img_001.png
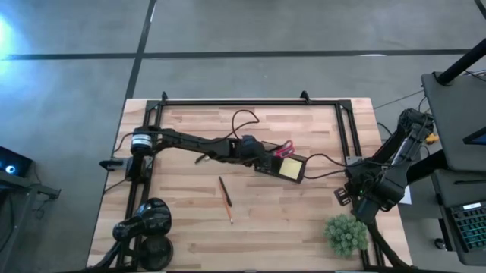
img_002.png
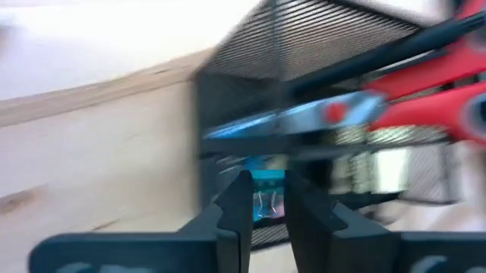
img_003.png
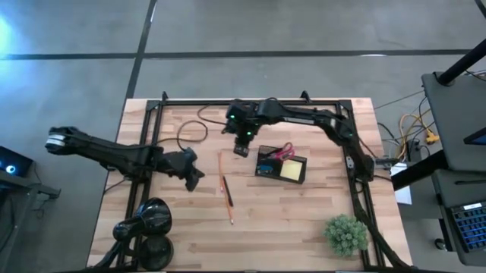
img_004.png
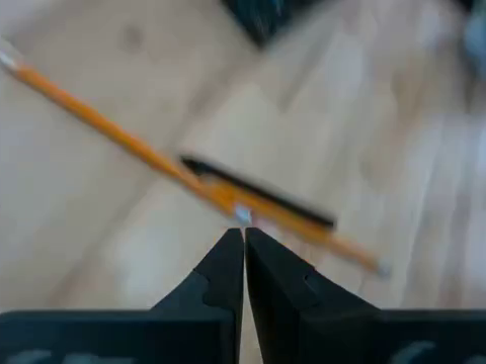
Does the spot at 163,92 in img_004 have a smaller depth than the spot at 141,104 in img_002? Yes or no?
No.
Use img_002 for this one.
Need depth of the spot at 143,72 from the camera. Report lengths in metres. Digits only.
0.150
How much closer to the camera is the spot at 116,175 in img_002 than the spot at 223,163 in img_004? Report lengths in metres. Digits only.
0.101
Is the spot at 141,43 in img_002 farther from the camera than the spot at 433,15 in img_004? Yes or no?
No.
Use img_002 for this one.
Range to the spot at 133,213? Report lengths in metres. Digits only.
0.140
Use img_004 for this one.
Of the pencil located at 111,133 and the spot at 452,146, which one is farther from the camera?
spot at 452,146
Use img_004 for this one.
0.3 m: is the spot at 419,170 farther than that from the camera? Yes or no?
Yes.
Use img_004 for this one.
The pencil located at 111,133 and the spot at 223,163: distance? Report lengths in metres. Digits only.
0.080
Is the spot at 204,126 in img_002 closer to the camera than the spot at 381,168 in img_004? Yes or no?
Yes.
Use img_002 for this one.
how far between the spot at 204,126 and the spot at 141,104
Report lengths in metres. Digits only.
0.040
